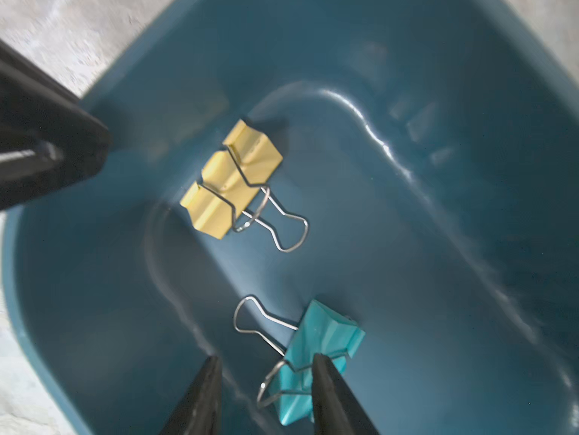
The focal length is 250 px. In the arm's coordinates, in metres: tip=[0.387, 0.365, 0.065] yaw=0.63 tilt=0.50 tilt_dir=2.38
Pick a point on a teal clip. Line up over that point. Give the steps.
Teal clip: pixel (326, 334)
Where the gripper would land: (275, 325)
Error right in the image ~ 0.025 m
Error up in the image ~ 0.000 m
Image right, in the arm's axes = (cos(yaw), sin(yaw)) = (cos(0.63), sin(0.63)) = (0.808, 0.589)
Image up, in the arm's axes = (-sin(yaw), cos(yaw)) = (-0.589, 0.808)
Move = error right * image right + error up * image up = 0.025 * (0.808, 0.589) + 0.000 * (-0.589, 0.808) = (0.020, 0.015) m
Target = tip + move = (0.387, 0.365) + (0.020, 0.015) = (0.407, 0.380) m
Distance to move = sqrt(0.020**2 + 0.015**2) = 0.025 m
Lined up before the move (within 0.02 m)? 0.025 >= 0.02, so no
